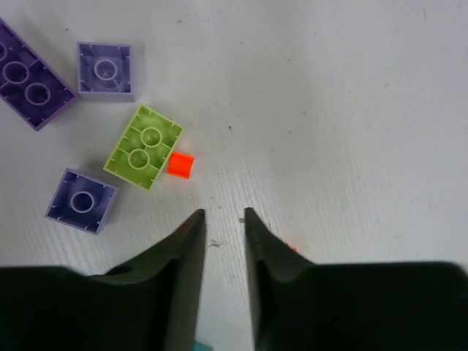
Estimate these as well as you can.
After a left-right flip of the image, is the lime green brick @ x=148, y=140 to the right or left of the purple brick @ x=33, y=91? Left.
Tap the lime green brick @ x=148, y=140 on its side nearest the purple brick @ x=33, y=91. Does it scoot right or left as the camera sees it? Right.
